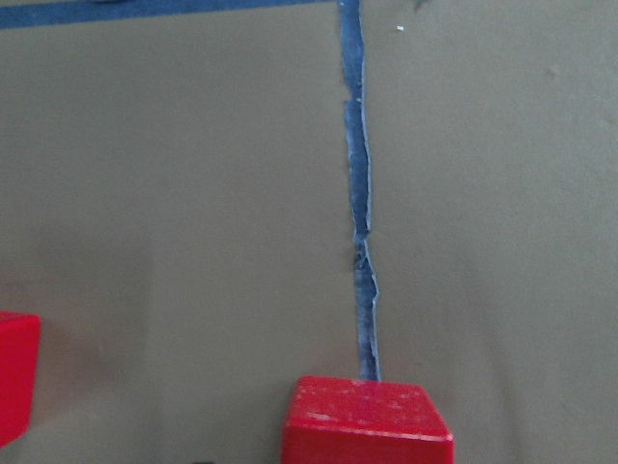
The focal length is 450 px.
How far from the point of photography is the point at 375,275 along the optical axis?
0.182 metres

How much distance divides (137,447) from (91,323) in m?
0.054

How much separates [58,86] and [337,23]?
4.82 inches

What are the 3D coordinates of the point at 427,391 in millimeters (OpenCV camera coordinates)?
(47, 65, 179)

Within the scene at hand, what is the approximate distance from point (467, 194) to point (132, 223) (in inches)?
5.48

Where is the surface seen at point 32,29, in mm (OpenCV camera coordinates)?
(-121, -87, 193)

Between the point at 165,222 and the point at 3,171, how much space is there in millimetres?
74

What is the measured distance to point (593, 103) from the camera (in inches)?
7.16

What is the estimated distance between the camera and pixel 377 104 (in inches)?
7.31

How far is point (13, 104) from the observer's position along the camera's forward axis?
0.630 feet

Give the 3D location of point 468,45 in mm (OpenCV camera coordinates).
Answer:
(66, -77, 185)

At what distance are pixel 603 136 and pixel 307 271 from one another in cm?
13.2

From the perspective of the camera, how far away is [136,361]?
18.4cm

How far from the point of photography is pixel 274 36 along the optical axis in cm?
18.9

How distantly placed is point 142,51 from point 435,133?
0.422ft

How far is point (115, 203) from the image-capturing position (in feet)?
0.617

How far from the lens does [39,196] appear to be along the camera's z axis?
189 mm

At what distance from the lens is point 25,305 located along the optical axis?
187 mm
